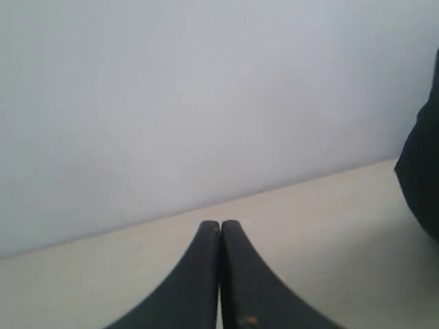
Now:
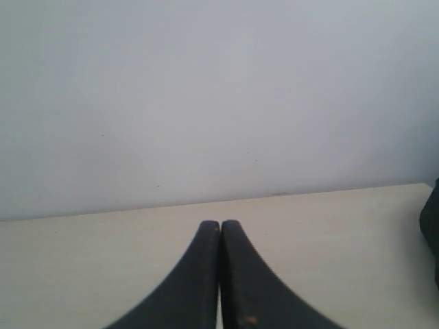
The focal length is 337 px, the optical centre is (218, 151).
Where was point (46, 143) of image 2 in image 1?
[20, 175]
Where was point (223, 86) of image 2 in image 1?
[192, 91]
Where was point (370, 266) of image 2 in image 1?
[358, 249]
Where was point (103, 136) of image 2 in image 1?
[77, 159]
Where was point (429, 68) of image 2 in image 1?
[390, 47]
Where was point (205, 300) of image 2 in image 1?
on the gripper
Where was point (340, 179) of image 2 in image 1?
[321, 167]
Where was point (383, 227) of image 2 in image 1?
[367, 208]
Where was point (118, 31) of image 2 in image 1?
[77, 51]
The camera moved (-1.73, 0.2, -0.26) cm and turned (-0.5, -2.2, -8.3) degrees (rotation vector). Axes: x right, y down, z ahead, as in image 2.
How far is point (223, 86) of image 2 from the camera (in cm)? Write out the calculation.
In image 1: (192, 91)
Lens distortion: small
Corrected for the turn = (192, 91) rotated by (0.5, 2.2, 8.3) degrees = (214, 86)
Shift in x = 214 - 223 = -9 px, too small to triangulate
Depth by eye ~ 64.8 cm
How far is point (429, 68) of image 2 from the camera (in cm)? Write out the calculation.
In image 1: (390, 47)
Lens distortion: small
Corrected for the turn = (390, 47) rotated by (0.5, 2.2, 8.3) degrees = (421, 69)
Shift in x = 421 - 429 = -8 px, too small to triangulate
Depth by eye ~ 64.9 cm
